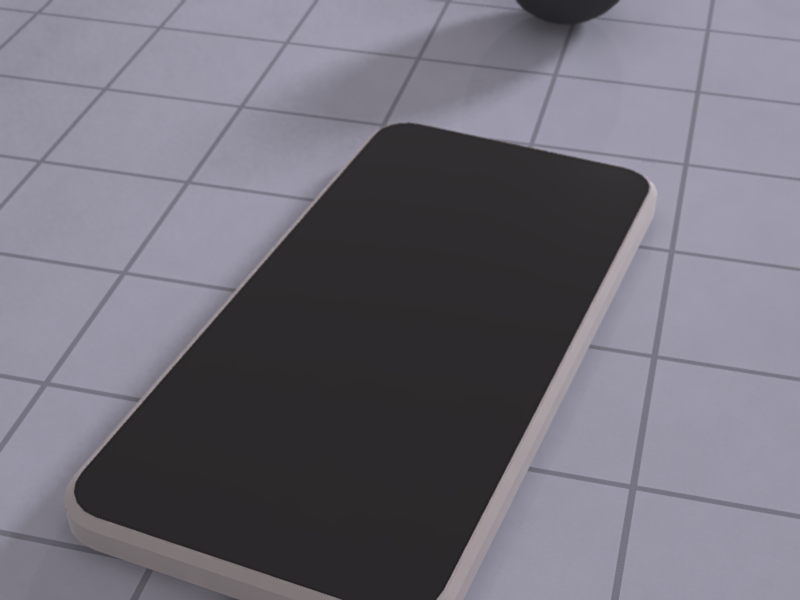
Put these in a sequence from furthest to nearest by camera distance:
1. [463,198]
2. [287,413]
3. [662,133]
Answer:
[662,133] > [463,198] > [287,413]

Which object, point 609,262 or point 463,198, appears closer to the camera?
point 609,262

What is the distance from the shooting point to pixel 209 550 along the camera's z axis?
240mm

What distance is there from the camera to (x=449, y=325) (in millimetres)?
291

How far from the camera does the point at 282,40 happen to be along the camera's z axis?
417mm

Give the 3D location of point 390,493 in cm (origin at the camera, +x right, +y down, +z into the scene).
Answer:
(-0.2, 3.5, 25.1)

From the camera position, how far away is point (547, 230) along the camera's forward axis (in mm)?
320

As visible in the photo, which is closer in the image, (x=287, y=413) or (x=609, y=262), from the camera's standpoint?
(x=287, y=413)

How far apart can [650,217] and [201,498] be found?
140 mm

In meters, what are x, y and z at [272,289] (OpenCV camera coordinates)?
(-0.028, -0.002, 0.301)

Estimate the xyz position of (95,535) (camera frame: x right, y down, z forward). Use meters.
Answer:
(-0.055, 0.042, 0.246)

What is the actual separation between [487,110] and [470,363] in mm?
122

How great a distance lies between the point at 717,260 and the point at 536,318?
0.189ft

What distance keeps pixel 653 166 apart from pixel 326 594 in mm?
172

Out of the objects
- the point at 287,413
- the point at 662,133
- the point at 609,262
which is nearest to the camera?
the point at 287,413

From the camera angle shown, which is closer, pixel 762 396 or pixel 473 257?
pixel 762 396

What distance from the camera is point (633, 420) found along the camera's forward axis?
0.919 feet

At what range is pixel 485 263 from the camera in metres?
0.310

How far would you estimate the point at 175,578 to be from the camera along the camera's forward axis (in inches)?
9.67

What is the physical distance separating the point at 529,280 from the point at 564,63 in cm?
12.2

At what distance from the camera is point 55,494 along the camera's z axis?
0.861 feet

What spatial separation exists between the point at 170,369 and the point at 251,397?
0.76 inches

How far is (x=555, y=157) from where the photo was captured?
347mm
